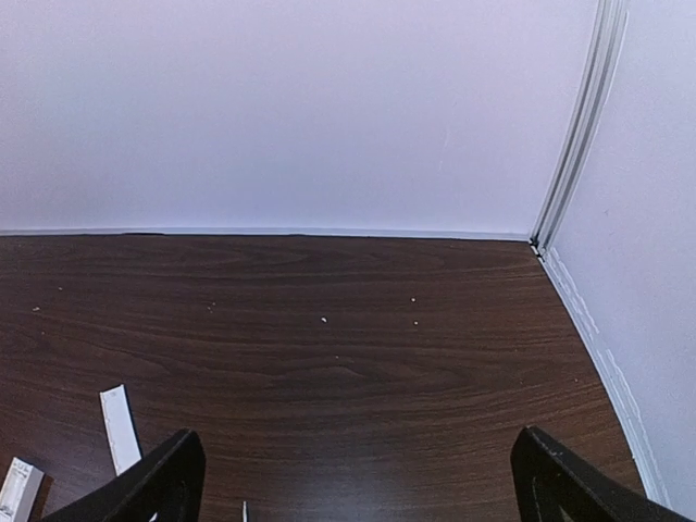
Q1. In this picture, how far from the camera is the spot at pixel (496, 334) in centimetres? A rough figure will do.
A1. 41 cm.

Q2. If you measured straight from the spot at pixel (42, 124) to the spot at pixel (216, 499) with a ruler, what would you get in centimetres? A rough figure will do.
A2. 58 cm.

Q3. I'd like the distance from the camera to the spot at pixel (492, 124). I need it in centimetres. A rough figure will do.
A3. 47 cm.

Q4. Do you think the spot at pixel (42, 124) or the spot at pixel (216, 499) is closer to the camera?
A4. The spot at pixel (216, 499).

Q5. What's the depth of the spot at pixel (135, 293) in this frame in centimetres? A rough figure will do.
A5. 43 cm.

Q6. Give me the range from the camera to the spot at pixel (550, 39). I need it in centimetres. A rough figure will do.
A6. 39 cm.

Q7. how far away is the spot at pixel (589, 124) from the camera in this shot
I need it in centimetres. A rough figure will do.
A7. 44 cm.

